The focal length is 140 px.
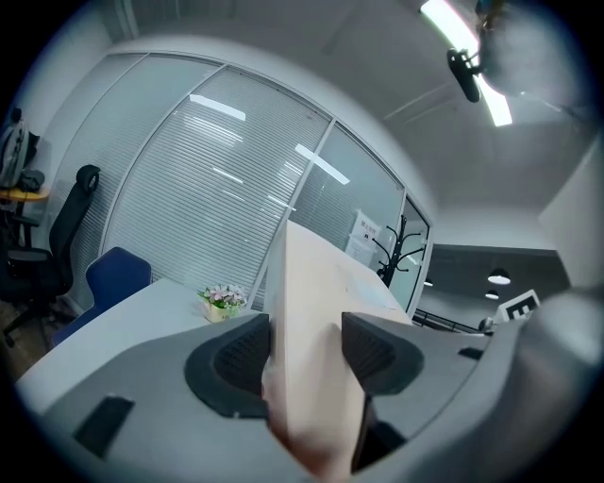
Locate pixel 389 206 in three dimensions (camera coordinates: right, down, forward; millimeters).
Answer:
(856, -359, 1274)

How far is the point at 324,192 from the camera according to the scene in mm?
993

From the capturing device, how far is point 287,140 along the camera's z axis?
0.872 m

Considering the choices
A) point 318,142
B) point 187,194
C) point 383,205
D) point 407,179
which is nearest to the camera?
point 187,194

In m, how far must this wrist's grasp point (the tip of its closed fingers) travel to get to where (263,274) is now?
0.774

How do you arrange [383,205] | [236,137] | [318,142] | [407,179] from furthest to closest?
[407,179], [383,205], [318,142], [236,137]

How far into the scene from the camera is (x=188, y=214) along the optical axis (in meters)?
0.666

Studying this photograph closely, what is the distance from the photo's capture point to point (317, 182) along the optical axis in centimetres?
97.1

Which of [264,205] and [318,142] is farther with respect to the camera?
[318,142]

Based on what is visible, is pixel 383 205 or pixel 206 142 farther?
pixel 383 205

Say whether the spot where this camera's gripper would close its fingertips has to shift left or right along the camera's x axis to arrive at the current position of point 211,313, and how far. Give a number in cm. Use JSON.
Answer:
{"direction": "left", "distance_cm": 39.7}

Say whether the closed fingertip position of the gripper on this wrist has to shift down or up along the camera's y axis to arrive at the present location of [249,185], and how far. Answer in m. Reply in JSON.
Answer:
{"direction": "up", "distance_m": 0.396}

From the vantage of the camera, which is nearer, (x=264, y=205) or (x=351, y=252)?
(x=264, y=205)

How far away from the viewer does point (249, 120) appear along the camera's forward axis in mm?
760

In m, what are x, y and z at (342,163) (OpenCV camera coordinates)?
(0.313, -0.638, 1.050)

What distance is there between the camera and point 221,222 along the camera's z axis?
0.743m

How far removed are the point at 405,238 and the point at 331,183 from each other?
702mm

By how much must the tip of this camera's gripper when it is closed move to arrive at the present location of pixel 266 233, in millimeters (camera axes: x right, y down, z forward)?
(-232, -105, 738)

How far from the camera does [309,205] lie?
3.124ft

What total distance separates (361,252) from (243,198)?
3.168 feet

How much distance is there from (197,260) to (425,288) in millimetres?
6998

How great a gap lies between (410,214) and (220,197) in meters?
1.964

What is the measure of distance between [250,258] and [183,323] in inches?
19.04

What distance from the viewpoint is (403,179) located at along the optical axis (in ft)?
4.525

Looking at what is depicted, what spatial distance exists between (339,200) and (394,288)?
122.1cm

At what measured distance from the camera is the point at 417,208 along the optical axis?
5.044 feet

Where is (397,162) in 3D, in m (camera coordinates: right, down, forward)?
(1.092, -0.921, 1.348)
